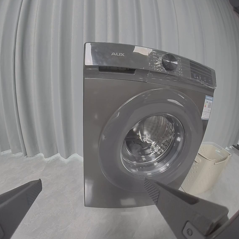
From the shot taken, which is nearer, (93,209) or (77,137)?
(93,209)

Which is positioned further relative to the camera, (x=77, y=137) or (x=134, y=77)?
(x=77, y=137)

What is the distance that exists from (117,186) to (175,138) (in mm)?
367

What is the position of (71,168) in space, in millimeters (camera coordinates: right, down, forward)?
(-403, 436, 842)

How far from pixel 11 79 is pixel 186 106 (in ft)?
3.955

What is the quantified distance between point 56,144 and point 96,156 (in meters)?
0.731

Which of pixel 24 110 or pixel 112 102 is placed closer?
pixel 112 102

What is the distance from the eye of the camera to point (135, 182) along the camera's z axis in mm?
507

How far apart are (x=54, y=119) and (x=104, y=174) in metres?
0.693

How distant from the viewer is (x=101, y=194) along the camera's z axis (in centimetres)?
49.5

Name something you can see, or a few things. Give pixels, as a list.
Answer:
- machine (145,124)

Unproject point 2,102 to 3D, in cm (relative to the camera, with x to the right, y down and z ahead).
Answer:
(-102.2, -17.7, 60.9)

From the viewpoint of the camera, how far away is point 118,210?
55.8cm

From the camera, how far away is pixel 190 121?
18.50 inches

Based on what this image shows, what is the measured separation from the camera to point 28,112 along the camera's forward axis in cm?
75.1

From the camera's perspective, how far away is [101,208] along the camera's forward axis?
0.548 m

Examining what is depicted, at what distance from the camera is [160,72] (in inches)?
14.48

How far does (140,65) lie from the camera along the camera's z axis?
347 millimetres
